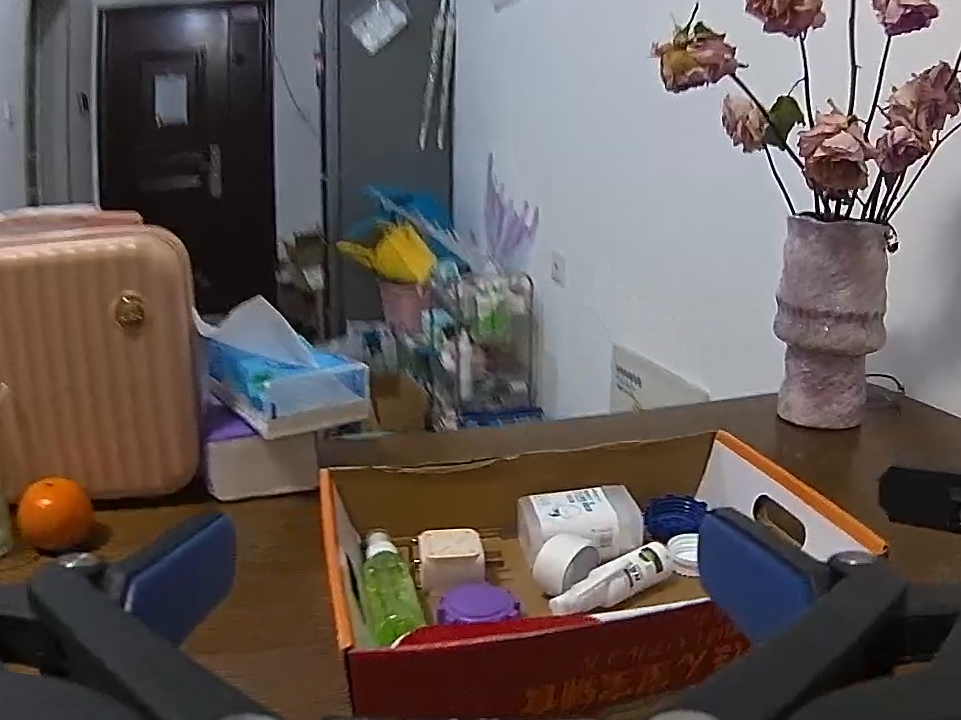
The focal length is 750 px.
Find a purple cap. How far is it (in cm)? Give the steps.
Position in the image: (475, 601)
Opposite edges: (438, 603), (519, 603)
Apparent size = 519 - 438 = 81 px
Physical size ≈ 5.1 cm
Depth = focal length · physical size / apparent size = 750 · 5.1 / 81 = 47.2 cm
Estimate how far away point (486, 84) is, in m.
2.648
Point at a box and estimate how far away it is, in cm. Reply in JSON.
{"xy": [536, 664], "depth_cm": 34.0}
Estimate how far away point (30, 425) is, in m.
0.546
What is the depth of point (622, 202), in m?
1.730
